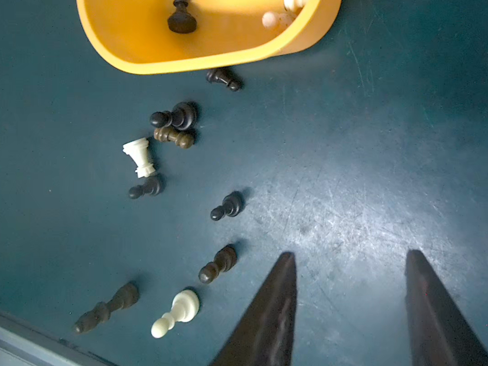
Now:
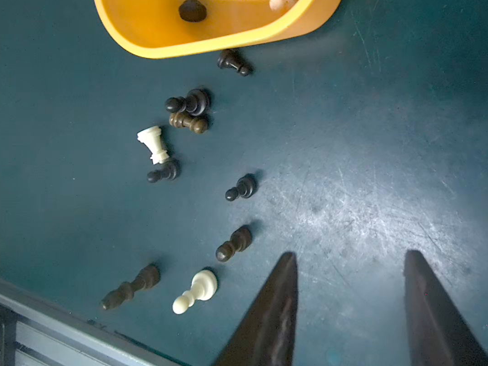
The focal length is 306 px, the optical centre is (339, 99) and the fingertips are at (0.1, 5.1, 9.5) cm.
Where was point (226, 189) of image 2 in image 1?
[212, 208]
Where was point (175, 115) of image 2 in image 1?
[160, 130]
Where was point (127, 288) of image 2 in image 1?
[103, 308]
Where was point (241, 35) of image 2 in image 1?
[233, 54]
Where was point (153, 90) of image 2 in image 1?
[139, 102]
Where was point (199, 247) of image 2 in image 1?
[181, 266]
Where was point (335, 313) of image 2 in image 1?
[321, 338]
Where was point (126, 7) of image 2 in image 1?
[111, 20]
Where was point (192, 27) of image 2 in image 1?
[182, 39]
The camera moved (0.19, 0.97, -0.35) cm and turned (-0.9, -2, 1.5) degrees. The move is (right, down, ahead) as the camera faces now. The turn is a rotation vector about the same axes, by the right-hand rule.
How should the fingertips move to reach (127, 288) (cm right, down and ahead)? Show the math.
In image 1: (103, 308)
Lens distortion: small
Without the rotation = (103, 308) rotated by (0.9, 2, -1.5) degrees = (127, 302)
Disparity in y = 302 - 288 = 14 px
Pixels from centre = 302 - 99 = 203 px
Depth = (focal length * move down - pixels from centre * move ahead) / disparity = (306 * 0.97 - 203 * (-0.35)) / 14 = (296.82 - (-71.05)) / 14 = 367.87 / 14 = 26.3 cm
Right of the camera ~ -18.3 cm
Down from the camera ~ 15.2 cm
Offset = (right, down, depth) - fingertips = (-18.3, 15.2, 26.3) - (0.1, 5.1, 9.5) = (-18.4, 10.1, 16.8) cm
Would the fingertips close on that exact spot? no
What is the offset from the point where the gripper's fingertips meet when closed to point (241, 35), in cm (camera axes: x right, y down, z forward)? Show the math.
In image 1: (233, 54)
Lens distortion: small
Without the rotation = (233, 54) rotated by (0.9, 2, -1.5) degrees = (243, 52)
Disparity in y = 52 - 35 = 17 px
Pixels from centre = 52 - 99 = -47 px
Depth = (focal length * move down - pixels from centre * move ahead) / disparity = (306 * 0.97 - (-47) * (-0.35)) / 17 = (296.82 - 16.45) / 17 = 280.37 / 17 = 16.5 cm
Right of the camera ~ -5.3 cm
Down from the camera ~ -3.2 cm
Offset = (right, down, depth) - fingertips = (-5.3, -3.2, 16.5) - (0.1, 5.1, 9.5) = (-5.4, -8.3, 7.0) cm
Would the fingertips close on that exact spot? no
